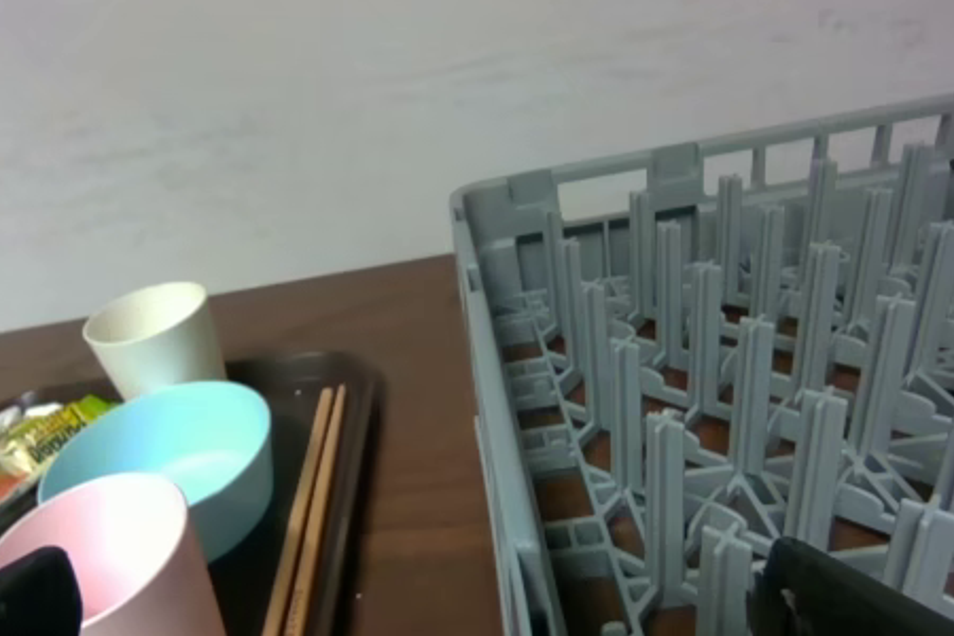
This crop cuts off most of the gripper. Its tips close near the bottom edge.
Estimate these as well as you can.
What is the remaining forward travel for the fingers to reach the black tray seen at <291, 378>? Something like 0.353 m.
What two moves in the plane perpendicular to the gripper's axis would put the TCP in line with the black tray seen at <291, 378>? Move 0.081 m to the left and 0.142 m down.
